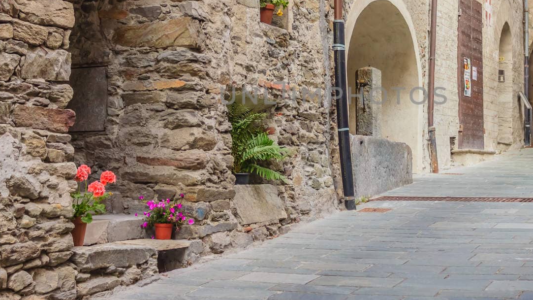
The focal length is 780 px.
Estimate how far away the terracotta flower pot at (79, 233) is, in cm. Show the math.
Opposite edges: (80, 217), (77, 246)
True size ~ 15.6 cm
Apparent size = sqrt((80 - 77)**2 + (246 - 217)**2) = 29 px
Depth = focal length * true size / apparent size = 780 * 15.6 / 29 = 419.6 cm
